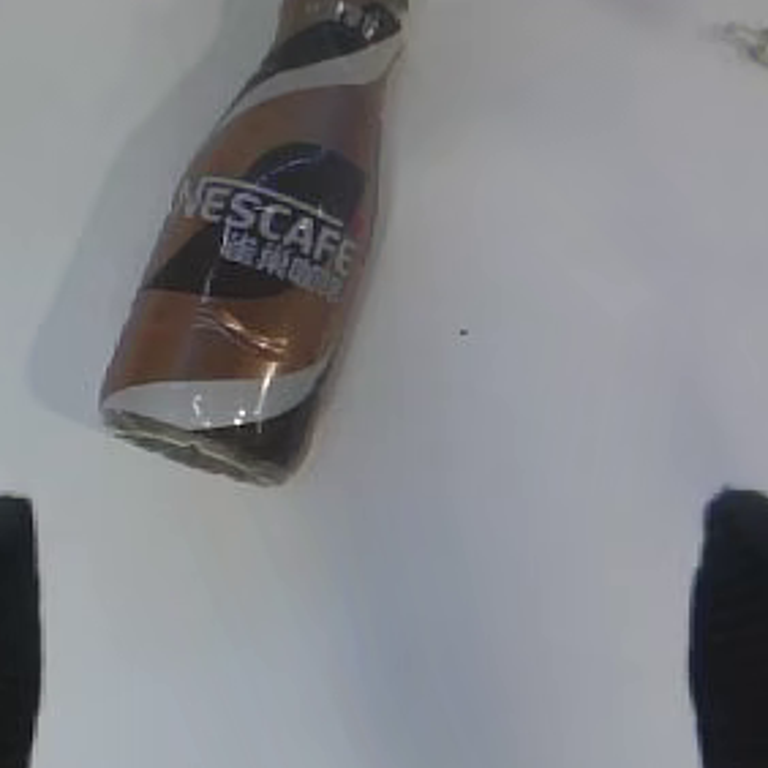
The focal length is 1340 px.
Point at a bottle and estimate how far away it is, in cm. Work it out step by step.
Location: (243, 314)
Edge pixels: (199, 150), (373, 213)
Size in pixels = sqrt((373 - 199)^2 + (213 - 150)^2) = 185 px
Real size: about 5.1 cm
Distance = focal length * real size / size in pixels = 1340 * 5.1 / 185 = 36.9 cm
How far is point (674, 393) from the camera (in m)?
0.42
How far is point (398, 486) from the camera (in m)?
0.40
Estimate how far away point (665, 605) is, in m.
0.41
